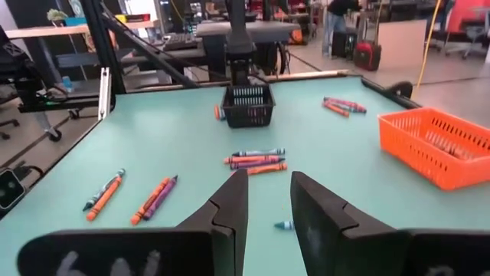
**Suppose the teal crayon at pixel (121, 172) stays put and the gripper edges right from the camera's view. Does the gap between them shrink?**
No

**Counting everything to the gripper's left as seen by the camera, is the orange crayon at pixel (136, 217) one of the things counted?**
Yes

